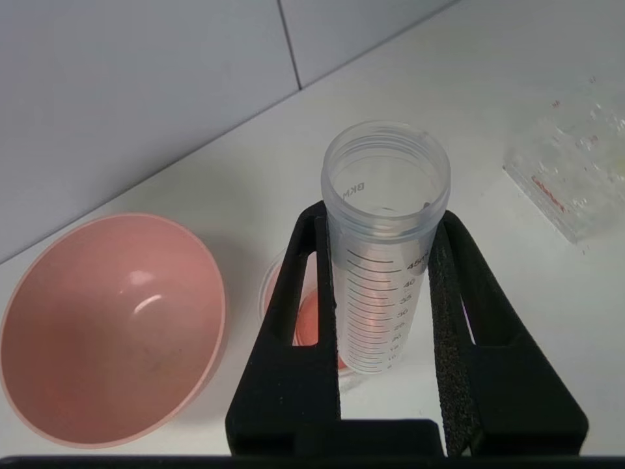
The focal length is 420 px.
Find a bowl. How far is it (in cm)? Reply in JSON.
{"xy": [112, 324], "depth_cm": 33.2}
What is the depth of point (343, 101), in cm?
40.5
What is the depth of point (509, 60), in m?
0.407
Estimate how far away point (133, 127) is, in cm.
33.4
